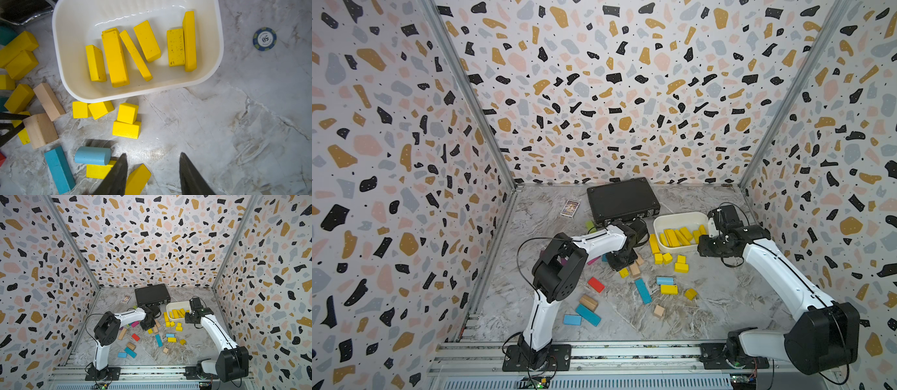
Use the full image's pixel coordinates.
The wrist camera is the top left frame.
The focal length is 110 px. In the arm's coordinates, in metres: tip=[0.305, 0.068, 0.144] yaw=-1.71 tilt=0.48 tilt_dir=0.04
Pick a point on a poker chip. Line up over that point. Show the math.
Poker chip: pixel (264, 38)
Going straight down, the gripper lands at: (159, 123)
Offset right in the picture: about 0.194 m
Offset up in the picture: about 0.154 m
Picture right, in the arm's axes = (cos(yaw), sin(yaw)) = (cos(-1.71), sin(-1.71)) = (-0.139, -0.990)
Picture up, in the arm's axes = (-sin(yaw), cos(yaw)) = (0.990, -0.139)
Move = offset right * picture right + offset up * picture up = 0.194 * (-0.139, -0.990) + 0.154 * (0.990, -0.139) = (0.125, -0.213) m
Target = tip + move = (0.305, 0.068) + (0.125, -0.213) = (0.430, -0.145) m
Distance to move = sqrt(0.125^2 + (-0.213)^2) = 0.247 m
Lined up before the move (within 0.02 m)? 0.247 >= 0.02, so no
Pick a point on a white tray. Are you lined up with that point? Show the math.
White tray: pixel (57, 50)
Going straight down, the gripper lands at: (159, 123)
Offset right in the picture: about -0.152 m
Offset up in the picture: about 0.115 m
Picture right, in the arm's axes = (cos(yaw), sin(yaw)) = (cos(-1.71), sin(-1.71)) = (-0.139, -0.990)
Picture up, in the arm's axes = (-sin(yaw), cos(yaw)) = (0.990, -0.139)
Move = offset right * picture right + offset up * picture up = -0.152 * (-0.139, -0.990) + 0.115 * (0.990, -0.139) = (0.135, 0.134) m
Target = tip + move = (0.305, 0.068) + (0.135, 0.134) = (0.440, 0.202) m
Distance to move = sqrt(0.135^2 + 0.134^2) = 0.190 m
Lined up (within 0.02 m)? 0.190 >= 0.02, so no
